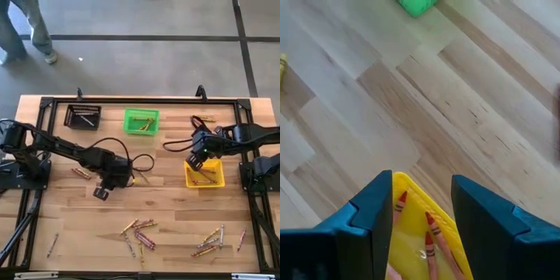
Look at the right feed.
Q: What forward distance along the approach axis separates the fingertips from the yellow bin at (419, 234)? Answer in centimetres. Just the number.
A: 11.7
